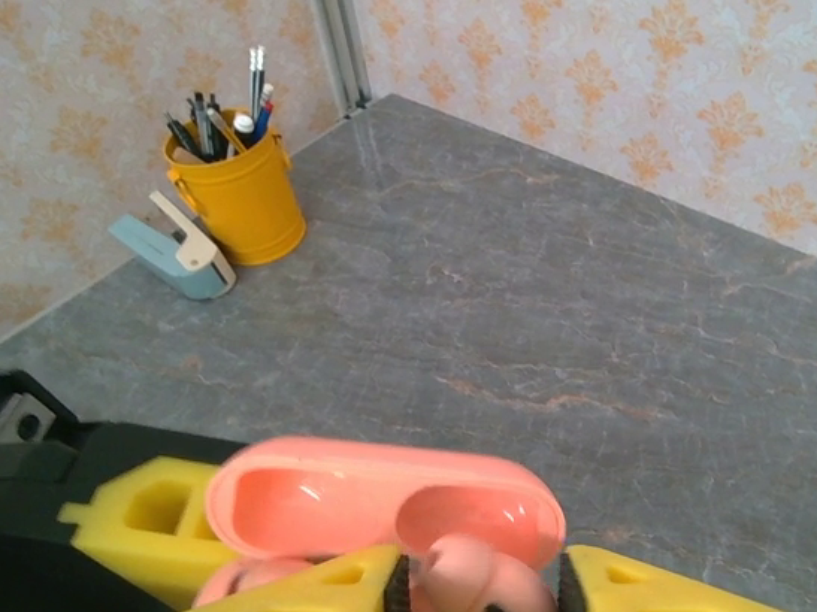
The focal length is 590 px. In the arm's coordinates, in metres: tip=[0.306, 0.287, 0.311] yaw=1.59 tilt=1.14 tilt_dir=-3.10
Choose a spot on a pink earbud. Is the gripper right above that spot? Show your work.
Pink earbud: pixel (496, 603)
Going straight down, the gripper lands at: (486, 572)
Error right in the image ≈ 0.002 m
Error up in the image ≈ -0.006 m
Image right, in the arm's axes = (cos(yaw), sin(yaw)) = (cos(1.59), sin(1.59)) = (-0.019, 1.000)
Image up, in the arm's axes = (-sin(yaw), cos(yaw)) = (-1.000, -0.019)
Move = error right × image right + error up × image up = 0.002 × (-0.019, 1.000) + (-0.006) × (-1.000, -0.019) = (0.006, 0.002) m
New position = tip + move = (0.306, 0.287) + (0.006, 0.002) = (0.312, 0.289) m
Distance to move = √(0.006² + 0.002²) = 0.006 m
Lined up (within 0.02 m)? 0.006 < 0.02, so yes
